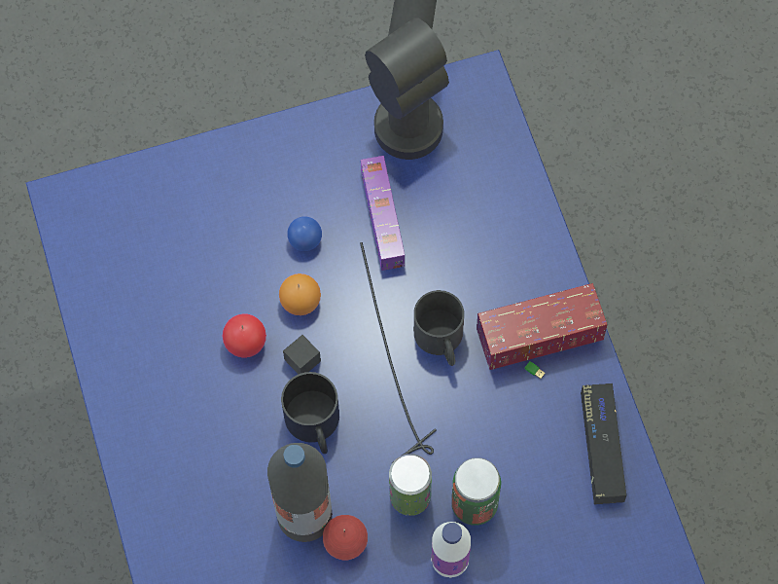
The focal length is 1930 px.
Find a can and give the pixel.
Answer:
(409,484)

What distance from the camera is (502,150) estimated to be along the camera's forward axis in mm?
3316

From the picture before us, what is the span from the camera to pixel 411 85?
10.154 ft

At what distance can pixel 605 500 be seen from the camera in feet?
10.02

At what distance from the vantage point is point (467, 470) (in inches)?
116.27

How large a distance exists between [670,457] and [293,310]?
109.7 cm

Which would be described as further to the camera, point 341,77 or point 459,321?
point 341,77

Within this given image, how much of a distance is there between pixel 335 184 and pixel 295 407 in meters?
0.41

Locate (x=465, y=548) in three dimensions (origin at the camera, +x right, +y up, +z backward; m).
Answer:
(0.116, -0.389, -2.924)

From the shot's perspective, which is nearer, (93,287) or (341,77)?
(93,287)

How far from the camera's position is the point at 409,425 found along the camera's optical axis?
3124 millimetres

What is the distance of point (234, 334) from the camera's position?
3.12 m

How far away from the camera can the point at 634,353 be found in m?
4.01

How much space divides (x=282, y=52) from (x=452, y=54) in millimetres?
379

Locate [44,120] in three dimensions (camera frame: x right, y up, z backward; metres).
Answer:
(-0.758, 0.377, -4.234)

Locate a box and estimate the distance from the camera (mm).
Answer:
(603, 444), 3069 mm

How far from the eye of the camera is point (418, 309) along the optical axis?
10.319ft

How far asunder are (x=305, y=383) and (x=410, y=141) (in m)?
0.47

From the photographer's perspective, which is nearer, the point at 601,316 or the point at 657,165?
the point at 601,316
